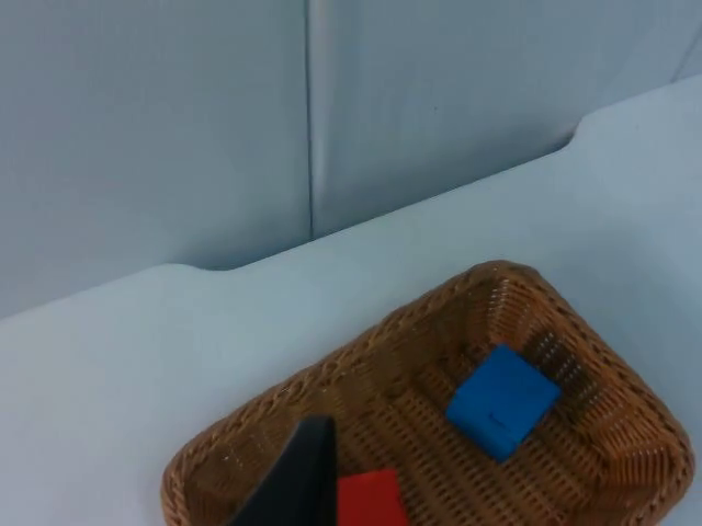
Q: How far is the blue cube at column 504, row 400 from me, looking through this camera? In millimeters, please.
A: About 433 mm from the camera.
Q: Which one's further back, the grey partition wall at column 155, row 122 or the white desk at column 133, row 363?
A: The white desk is more distant.
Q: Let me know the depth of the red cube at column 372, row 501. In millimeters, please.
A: Its depth is about 399 mm.
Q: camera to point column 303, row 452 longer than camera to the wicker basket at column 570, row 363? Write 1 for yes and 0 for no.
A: 0
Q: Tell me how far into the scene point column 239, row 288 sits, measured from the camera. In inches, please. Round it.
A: Depth: 21 in.
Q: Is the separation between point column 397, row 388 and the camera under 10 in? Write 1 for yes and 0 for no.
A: 0
